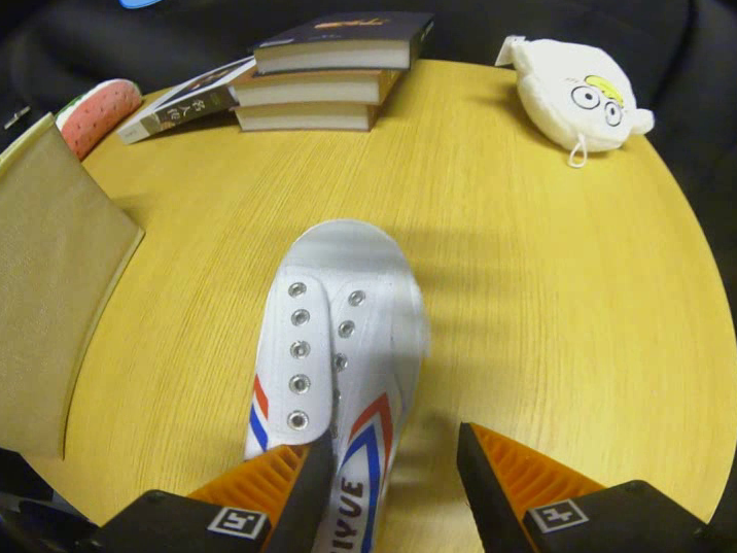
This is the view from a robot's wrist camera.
the white plush toy near (576,97) vs the round wooden table near (552,304) farther = the white plush toy
the white canvas shoe near (345,324) vs the point at (192,225) farther = the point at (192,225)
the point at (439,233) vs the point at (525,297) farther = the point at (439,233)
the point at (490,48) vs the point at (220,193) farther = the point at (490,48)
